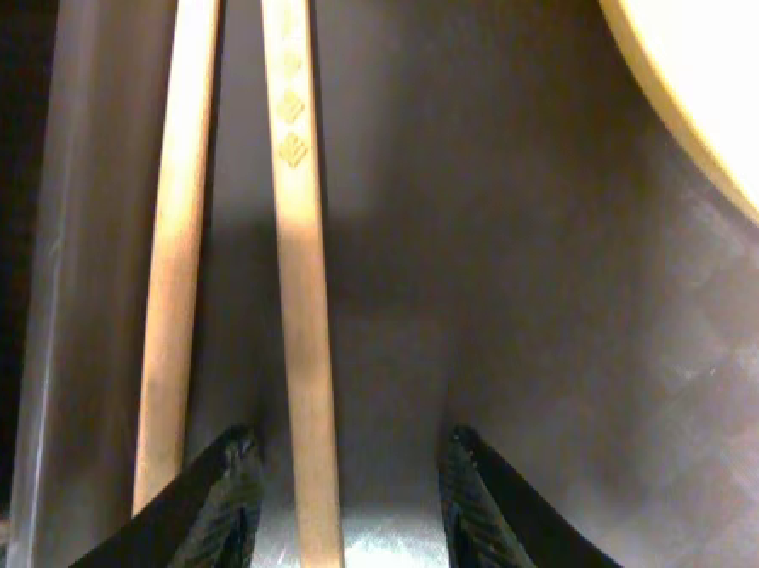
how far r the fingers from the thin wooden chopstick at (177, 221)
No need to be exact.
5 cm.
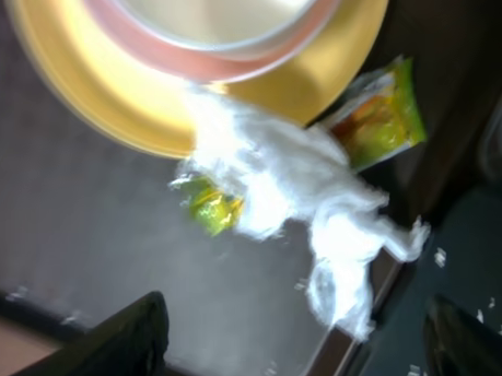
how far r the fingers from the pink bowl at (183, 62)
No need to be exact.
11 cm.
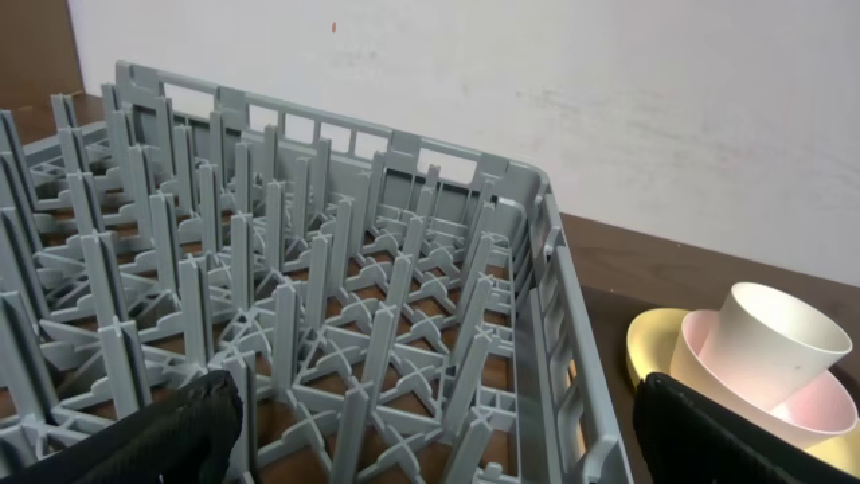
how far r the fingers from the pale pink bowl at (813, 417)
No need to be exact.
36 cm.
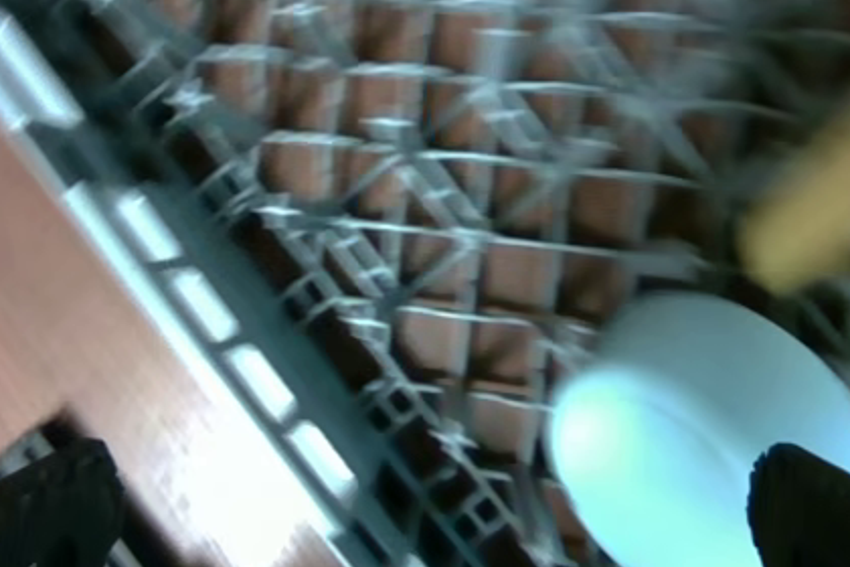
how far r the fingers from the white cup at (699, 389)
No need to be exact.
16 cm.
